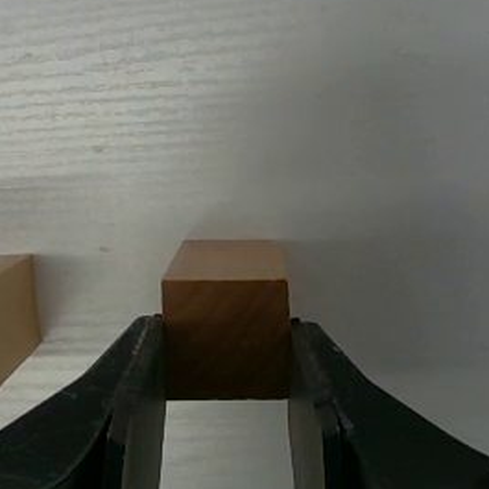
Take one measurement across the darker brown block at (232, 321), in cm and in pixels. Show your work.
Physical size ≈ 2.4 cm
Edges: (165, 321), (288, 321)
Size in the image = 288 - 165 = 123 px
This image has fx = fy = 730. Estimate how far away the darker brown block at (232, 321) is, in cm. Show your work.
Depth = focal length · physical size / size in the image = 730 · 2.4 / 123 = 14.2 cm
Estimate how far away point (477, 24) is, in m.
0.175
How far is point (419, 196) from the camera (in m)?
0.182
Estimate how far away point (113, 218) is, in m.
0.185
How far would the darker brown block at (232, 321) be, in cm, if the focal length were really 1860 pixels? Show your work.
Depth = focal length · physical size / size in the image = 1860 · 2.4 / 123 = 36.3 cm
